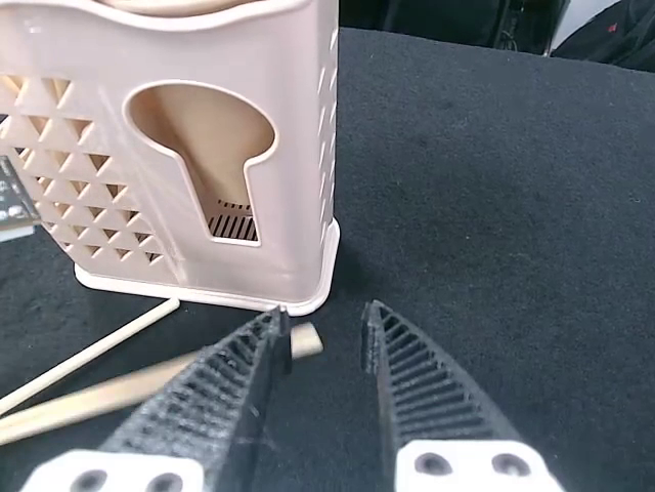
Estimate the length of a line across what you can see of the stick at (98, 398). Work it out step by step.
True size ≈ 1.3 cm
Edges: (94, 385), (103, 413)
Size in pixels = √((103 − 94)² + (413 − 385)²) = 29 px
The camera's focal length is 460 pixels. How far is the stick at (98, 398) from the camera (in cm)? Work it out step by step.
Depth = focal length × true size ÷ size in pixels = 460 × 1.3 ÷ 29 = 20.6 cm
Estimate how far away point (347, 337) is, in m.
0.222
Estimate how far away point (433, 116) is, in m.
0.312
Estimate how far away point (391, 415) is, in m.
0.090
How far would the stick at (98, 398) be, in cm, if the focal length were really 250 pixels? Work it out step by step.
Depth = focal length × true size ÷ size in pixels = 250 × 1.3 ÷ 29 = 11.2 cm
